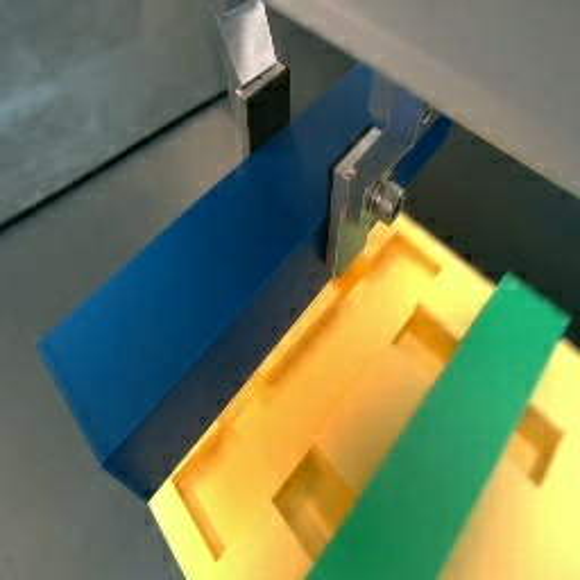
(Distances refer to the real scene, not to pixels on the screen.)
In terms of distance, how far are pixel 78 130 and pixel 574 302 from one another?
1.578 feet

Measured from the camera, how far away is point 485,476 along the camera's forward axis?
0.517 ft

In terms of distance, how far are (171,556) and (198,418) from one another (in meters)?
0.147

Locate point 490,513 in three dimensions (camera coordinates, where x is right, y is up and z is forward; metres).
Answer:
(0.104, -0.085, 0.176)

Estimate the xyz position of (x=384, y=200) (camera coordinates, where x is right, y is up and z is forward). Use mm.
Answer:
(31, 21, 110)

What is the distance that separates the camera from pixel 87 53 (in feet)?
1.269

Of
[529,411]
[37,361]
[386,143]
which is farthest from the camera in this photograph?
[37,361]

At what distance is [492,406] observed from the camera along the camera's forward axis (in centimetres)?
17.4

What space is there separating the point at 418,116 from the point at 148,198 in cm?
32.9

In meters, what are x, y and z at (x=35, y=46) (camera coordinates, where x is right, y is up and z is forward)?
(-0.258, 0.190, 0.364)

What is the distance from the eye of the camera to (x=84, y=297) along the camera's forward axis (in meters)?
0.311

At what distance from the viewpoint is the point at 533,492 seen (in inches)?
7.11

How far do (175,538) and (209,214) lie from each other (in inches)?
4.90

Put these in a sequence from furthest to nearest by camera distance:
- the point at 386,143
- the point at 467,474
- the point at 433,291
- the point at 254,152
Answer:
the point at 433,291 > the point at 467,474 > the point at 254,152 > the point at 386,143

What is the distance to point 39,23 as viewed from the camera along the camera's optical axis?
0.367 meters

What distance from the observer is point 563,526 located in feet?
0.567

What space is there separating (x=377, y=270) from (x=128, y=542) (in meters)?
0.216

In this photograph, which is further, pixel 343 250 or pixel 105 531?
pixel 105 531

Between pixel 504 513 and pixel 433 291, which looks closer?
pixel 504 513

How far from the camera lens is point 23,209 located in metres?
0.355

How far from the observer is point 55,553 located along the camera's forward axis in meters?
0.217

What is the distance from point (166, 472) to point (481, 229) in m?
0.298

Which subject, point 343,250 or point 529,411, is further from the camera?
point 529,411
